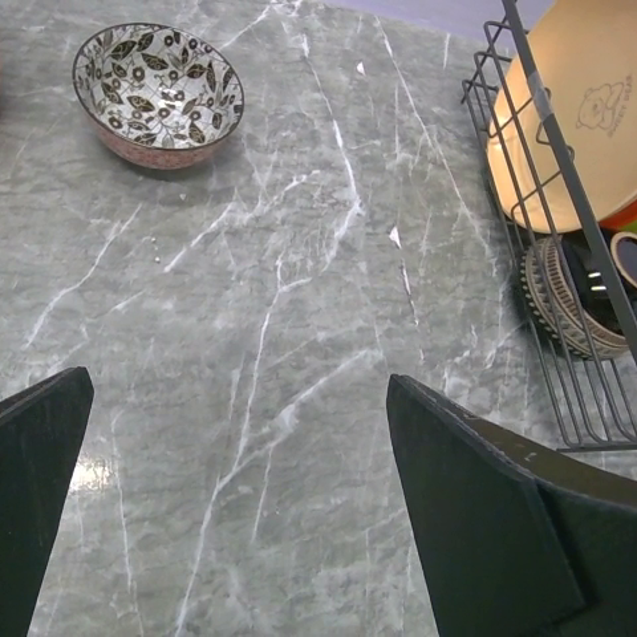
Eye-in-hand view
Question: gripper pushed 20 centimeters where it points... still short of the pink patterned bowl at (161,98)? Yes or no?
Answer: yes

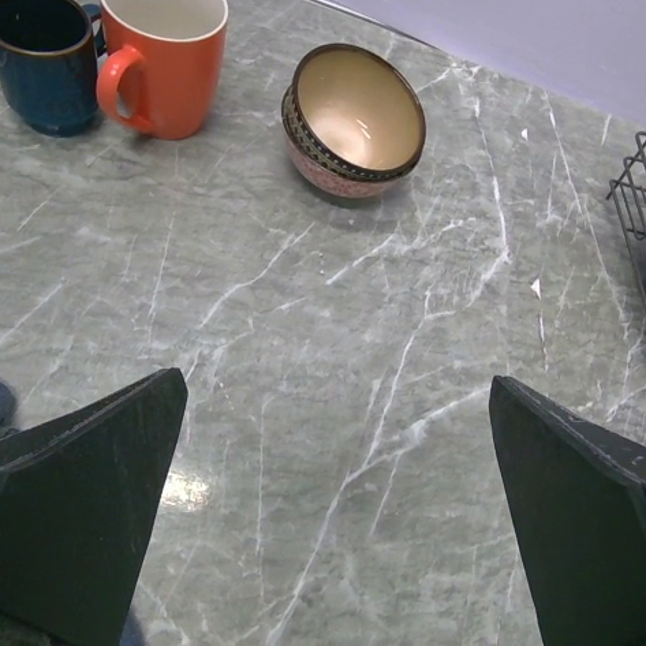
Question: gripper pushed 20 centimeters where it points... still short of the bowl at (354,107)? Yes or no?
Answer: yes

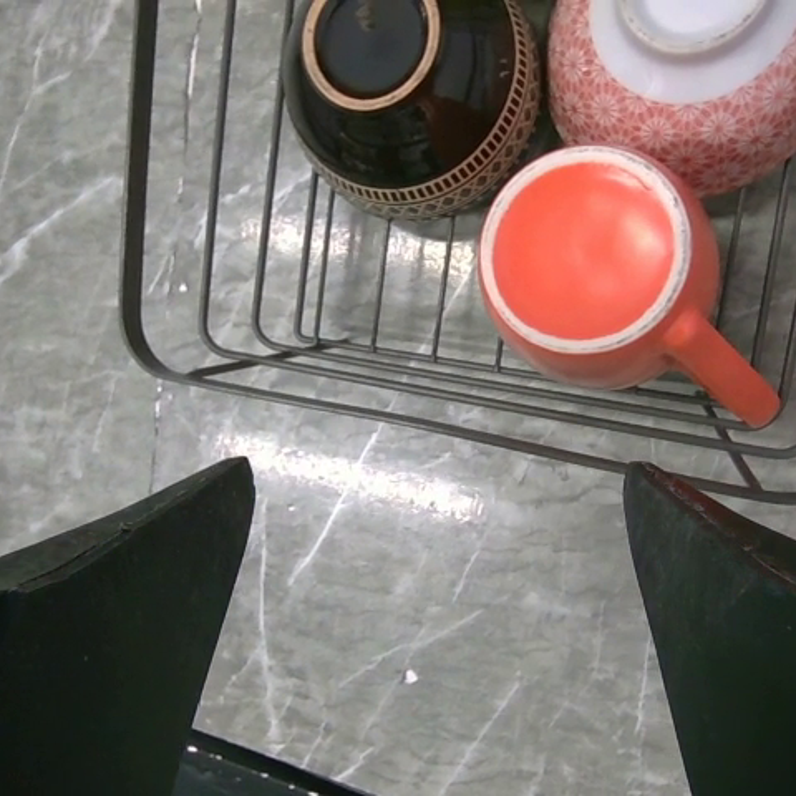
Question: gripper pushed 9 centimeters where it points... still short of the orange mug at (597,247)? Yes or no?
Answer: no

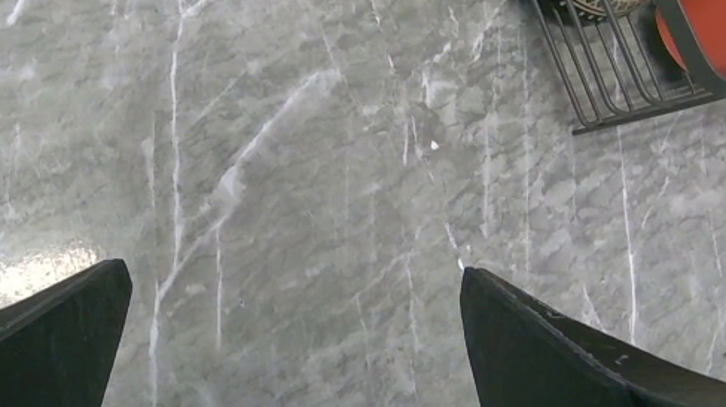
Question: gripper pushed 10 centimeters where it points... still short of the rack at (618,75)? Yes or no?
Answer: yes

